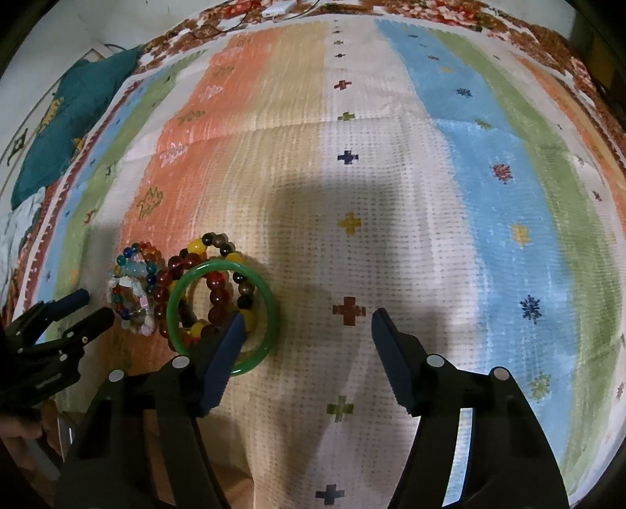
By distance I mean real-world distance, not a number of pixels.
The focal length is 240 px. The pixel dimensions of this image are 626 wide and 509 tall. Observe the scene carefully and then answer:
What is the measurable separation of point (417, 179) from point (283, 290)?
0.403 ft

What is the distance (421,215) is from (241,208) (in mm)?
129

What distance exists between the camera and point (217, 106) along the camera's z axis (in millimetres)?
242

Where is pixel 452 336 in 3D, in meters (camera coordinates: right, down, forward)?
(0.081, 0.046, 0.117)

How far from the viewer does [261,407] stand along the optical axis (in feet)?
0.400

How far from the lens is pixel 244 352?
0.137 m

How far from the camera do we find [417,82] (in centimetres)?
20.4

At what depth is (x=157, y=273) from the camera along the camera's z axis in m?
0.151

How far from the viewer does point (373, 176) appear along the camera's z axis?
166 mm

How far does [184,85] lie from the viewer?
0.299 metres

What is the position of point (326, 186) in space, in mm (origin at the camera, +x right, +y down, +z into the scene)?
(11, -51, 170)

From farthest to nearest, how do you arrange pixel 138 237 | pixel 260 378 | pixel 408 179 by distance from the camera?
pixel 138 237
pixel 408 179
pixel 260 378

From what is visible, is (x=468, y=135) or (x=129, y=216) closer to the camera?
(x=468, y=135)

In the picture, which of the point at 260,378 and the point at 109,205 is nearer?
the point at 260,378

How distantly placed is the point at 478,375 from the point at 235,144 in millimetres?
245

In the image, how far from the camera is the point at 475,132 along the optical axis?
6.61 inches

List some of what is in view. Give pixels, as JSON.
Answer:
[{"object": "dark red bead bracelet", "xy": [217, 293]}, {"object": "green bangle", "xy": [219, 265]}]

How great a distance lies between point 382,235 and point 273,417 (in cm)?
13.2
